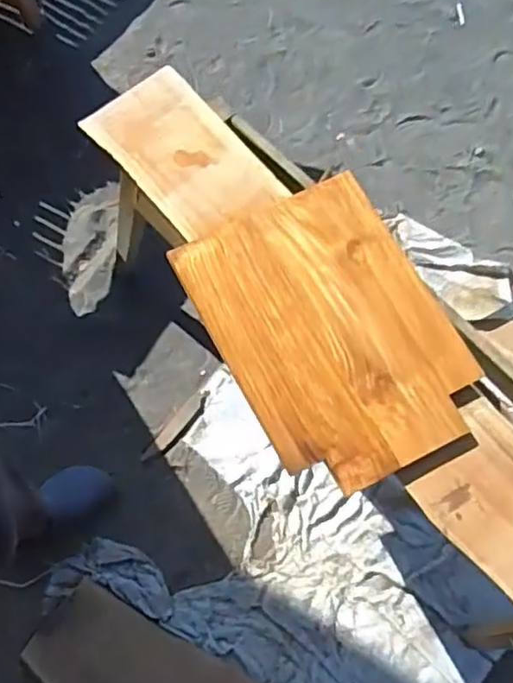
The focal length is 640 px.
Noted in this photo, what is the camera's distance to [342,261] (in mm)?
1115

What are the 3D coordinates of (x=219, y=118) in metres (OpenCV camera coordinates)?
(-0.073, -0.405, 1.206)

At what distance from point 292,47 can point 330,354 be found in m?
1.101

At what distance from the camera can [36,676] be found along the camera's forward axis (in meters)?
1.202

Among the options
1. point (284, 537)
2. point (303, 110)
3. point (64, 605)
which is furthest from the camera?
point (303, 110)

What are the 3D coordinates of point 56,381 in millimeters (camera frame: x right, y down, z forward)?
(-458, 92, 1421)

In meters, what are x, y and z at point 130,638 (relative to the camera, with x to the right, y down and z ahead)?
(-0.257, 0.608, 1.258)

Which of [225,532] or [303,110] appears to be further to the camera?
[303,110]

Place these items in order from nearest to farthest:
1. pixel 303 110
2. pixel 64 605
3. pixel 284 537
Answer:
pixel 64 605 → pixel 284 537 → pixel 303 110

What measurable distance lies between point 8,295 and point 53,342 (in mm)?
169

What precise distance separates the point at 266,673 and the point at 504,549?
1.855ft

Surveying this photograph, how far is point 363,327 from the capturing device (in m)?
1.080

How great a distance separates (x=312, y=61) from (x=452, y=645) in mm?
1475

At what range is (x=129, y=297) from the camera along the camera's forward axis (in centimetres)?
151.0

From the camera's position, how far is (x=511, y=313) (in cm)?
161.7

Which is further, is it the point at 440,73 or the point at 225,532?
the point at 440,73

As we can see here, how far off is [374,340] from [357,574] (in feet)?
1.900

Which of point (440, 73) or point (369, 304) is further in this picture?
point (440, 73)

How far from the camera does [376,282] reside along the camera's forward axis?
1.115 metres

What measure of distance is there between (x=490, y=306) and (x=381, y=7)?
90.2cm

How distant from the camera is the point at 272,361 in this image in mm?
1044

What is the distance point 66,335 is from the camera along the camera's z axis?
146.9 cm

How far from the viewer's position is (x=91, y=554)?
1301 mm
